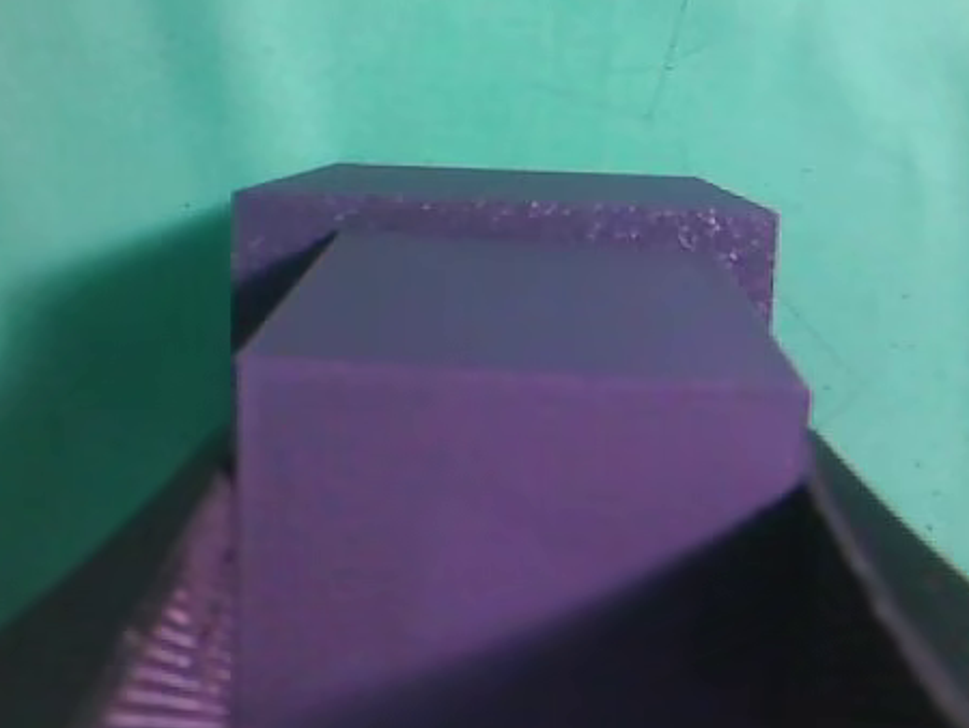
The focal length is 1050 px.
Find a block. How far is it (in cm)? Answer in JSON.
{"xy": [502, 440], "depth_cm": 9.4}
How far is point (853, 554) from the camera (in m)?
0.088
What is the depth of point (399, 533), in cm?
9.5
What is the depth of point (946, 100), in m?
0.230
